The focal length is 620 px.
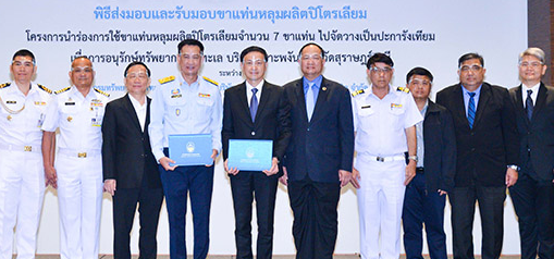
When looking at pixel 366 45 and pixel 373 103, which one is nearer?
pixel 373 103

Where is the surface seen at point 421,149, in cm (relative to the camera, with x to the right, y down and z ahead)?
(109, 15, 483)

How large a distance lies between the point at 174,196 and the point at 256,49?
1.19 m

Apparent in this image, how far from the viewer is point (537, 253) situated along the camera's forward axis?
206 inches

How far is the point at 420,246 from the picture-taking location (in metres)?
4.85

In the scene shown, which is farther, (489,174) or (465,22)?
(465,22)

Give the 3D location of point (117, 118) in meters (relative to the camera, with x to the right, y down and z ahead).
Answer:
(-1.16, -0.08, 4.42)

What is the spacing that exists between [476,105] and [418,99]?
1.38 feet

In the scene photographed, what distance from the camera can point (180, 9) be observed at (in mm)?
6326

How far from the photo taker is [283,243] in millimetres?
6401

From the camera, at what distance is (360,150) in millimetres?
4567

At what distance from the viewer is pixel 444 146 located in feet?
15.5

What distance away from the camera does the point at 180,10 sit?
249 inches

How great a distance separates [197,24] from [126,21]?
0.73 meters

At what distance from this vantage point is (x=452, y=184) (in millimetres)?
4743

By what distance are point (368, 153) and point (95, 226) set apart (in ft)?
6.71

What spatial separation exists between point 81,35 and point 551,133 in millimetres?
4391

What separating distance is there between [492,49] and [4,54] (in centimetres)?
501

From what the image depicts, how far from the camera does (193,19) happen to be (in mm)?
6340

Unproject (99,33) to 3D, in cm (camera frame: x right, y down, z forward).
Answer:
(-182, -99, 624)

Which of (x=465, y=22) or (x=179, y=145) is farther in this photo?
(x=465, y=22)
